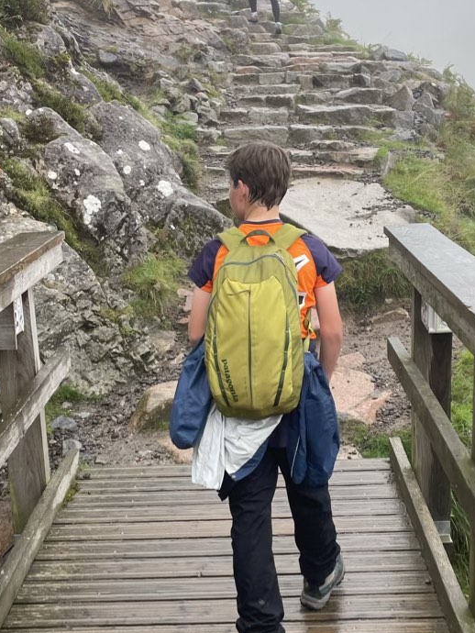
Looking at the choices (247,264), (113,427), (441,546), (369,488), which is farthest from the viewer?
(113,427)

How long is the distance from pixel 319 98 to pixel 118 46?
3.50 m

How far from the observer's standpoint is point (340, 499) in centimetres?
454

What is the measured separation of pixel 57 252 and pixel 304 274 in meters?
2.07

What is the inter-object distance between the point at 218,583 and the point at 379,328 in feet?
15.2

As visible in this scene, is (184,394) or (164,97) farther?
(164,97)

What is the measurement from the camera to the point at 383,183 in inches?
450

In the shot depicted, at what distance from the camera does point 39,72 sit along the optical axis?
942 centimetres

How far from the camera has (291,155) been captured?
12.8 m

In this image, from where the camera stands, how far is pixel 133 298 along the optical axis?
25.2 ft

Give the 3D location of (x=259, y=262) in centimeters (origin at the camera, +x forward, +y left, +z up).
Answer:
(275, -7, 17)

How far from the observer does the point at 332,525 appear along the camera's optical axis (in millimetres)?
3438

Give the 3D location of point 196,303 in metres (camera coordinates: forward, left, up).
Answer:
(2.96, 0.14, 0.04)

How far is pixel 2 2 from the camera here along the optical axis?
10043 mm

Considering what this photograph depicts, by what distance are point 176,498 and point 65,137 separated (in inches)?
188

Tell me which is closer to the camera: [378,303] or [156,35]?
[378,303]

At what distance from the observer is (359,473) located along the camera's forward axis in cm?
481

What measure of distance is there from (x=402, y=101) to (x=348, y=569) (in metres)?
11.8

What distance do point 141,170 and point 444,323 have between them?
5760 millimetres

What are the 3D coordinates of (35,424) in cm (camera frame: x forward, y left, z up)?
(436, 101, -54)

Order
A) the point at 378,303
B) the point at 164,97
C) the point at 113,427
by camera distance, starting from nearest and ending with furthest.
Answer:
1. the point at 113,427
2. the point at 378,303
3. the point at 164,97

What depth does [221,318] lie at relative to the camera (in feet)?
8.93

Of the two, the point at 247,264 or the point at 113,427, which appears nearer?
the point at 247,264
